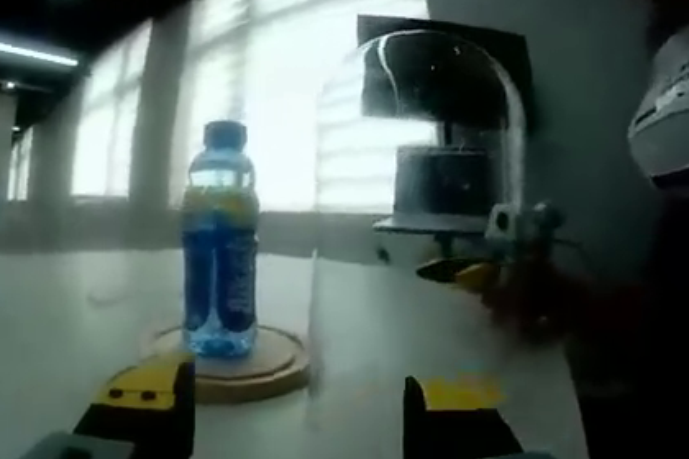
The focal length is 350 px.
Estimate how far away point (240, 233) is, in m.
0.287
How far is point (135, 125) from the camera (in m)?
2.863
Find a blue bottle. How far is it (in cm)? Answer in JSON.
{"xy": [222, 207], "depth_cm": 28.1}
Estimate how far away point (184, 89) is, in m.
2.440
